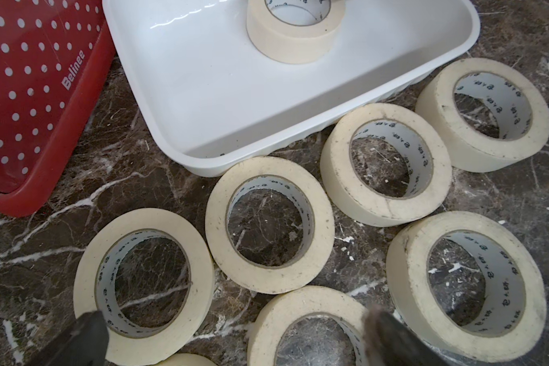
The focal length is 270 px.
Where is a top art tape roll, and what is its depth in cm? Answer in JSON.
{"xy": [284, 39], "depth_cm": 31.0}
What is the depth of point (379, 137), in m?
0.31
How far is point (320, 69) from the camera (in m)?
0.34
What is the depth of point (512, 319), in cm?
22.4
